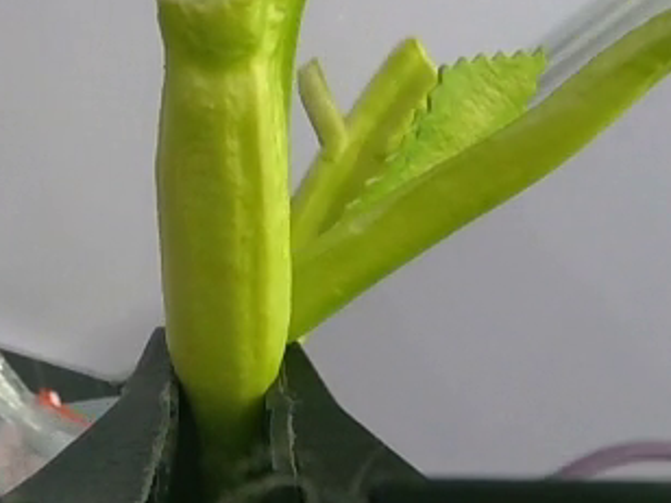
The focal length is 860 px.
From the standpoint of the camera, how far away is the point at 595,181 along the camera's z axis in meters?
0.904

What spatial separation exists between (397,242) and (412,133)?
23 mm

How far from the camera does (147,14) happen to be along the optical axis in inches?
26.04

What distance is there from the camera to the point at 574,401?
33.33 inches

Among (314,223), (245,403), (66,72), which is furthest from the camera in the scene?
(66,72)

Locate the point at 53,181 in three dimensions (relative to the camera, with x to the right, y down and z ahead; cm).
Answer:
(-25.1, -6.2, 74.1)

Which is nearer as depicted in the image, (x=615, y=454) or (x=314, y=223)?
(x=314, y=223)

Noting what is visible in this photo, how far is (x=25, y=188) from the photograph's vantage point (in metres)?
0.730

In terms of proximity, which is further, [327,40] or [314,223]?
[327,40]

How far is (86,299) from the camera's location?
893 mm

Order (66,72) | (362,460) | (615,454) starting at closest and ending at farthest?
(362,460) < (66,72) < (615,454)

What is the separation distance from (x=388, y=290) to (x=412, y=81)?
2.675 feet

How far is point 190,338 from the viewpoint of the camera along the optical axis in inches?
4.33

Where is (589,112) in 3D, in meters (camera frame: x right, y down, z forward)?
(0.036, -0.020, 0.127)

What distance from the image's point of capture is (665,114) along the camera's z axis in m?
0.896

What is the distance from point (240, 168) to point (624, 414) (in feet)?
2.605

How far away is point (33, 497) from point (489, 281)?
2.830 feet

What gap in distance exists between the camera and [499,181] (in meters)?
0.128

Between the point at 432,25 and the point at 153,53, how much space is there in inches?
10.70

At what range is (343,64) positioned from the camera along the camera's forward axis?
0.789 m

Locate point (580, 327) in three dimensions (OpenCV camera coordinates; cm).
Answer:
(23.8, 7.5, 86.6)

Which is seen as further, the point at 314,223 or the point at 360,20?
the point at 360,20

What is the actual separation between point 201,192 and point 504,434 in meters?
0.805
